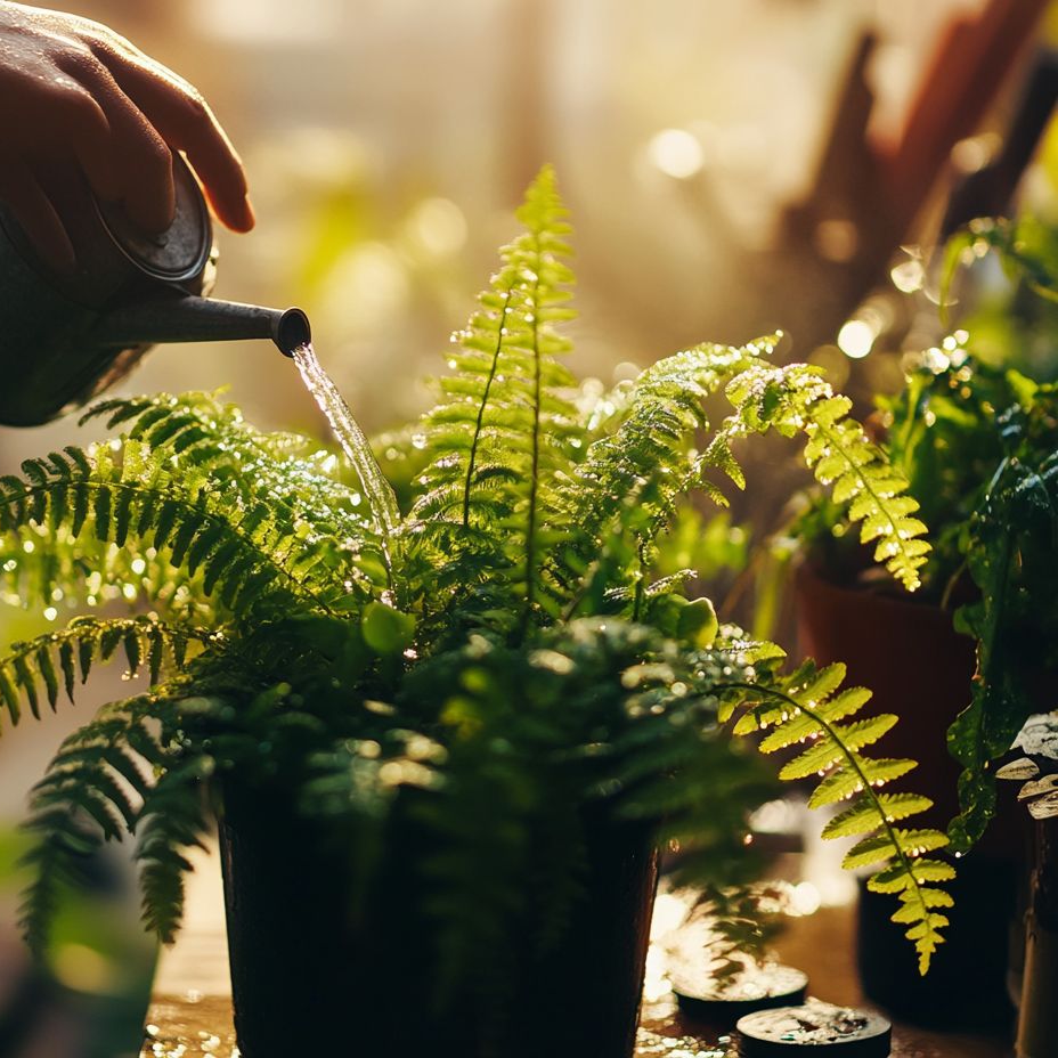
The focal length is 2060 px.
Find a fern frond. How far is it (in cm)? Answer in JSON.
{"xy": [507, 395], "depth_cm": 90.2}
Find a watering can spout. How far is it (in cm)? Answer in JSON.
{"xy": [208, 322], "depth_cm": 97.8}
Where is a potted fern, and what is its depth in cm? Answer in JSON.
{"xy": [421, 676], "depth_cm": 81.3}
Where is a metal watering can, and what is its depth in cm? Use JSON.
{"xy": [26, 301], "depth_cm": 99.0}
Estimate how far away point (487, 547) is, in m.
0.915
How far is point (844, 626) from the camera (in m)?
1.028
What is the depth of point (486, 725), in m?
0.774
